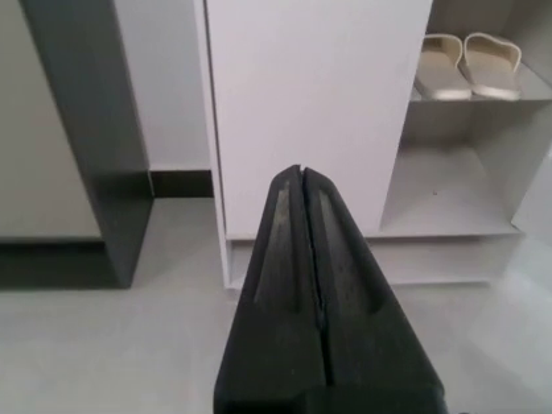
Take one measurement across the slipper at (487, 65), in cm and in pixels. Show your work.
Physical size ~ 8.1 cm
Opposite edges: (460, 65), (516, 67)
Apparent size = sqrt((516 - 460)**2 + (67 - 65)**2) = 56 px
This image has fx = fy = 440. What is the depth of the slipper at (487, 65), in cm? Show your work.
Depth = focal length * physical size / apparent size = 440 * 8.1 / 56 = 63.6 cm
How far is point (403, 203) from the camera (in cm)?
75.0
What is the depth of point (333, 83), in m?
0.522
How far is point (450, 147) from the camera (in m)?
0.846
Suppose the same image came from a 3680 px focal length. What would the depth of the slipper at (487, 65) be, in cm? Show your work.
Depth = focal length * physical size / apparent size = 3680 * 8.1 / 56 = 532.3 cm
